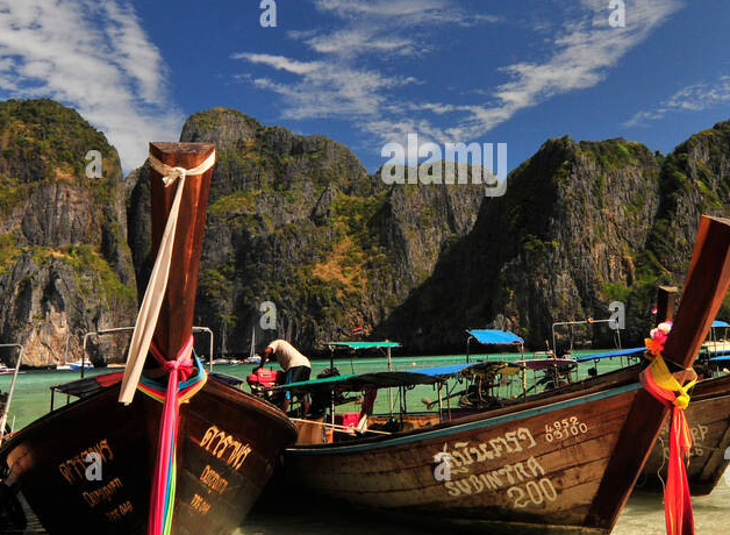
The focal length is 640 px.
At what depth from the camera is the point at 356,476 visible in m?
9.61

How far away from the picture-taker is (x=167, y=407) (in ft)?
19.0

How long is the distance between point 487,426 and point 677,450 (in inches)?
86.7

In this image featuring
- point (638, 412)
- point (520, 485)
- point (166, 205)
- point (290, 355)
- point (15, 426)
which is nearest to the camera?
point (166, 205)

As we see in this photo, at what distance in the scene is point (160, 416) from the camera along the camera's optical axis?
19.2 feet

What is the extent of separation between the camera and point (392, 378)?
11.5 meters

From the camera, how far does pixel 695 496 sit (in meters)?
10.6

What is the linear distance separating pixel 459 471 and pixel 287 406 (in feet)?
22.0

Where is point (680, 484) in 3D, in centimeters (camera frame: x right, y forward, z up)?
(286, 557, -194)

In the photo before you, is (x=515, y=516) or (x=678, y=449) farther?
(x=515, y=516)

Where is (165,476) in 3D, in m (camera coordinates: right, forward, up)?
(-1.60, 5.73, -1.71)

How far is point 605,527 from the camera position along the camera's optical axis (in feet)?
22.4

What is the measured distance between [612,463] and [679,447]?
95cm

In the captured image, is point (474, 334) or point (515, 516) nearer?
point (515, 516)

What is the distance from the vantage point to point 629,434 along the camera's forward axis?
20.7 ft

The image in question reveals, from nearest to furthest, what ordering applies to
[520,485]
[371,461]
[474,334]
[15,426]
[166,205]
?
[166,205] < [520,485] < [371,461] < [474,334] < [15,426]

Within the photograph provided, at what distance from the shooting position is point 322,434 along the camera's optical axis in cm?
1297

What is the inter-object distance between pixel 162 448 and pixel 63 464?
1.95 m

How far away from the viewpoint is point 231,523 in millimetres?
8036

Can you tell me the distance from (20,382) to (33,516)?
2862 inches

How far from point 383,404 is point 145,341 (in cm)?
3070

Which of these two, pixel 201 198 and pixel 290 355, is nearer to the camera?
pixel 201 198

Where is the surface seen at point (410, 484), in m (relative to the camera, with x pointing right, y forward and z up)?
(0.67, 8.59, -2.81)
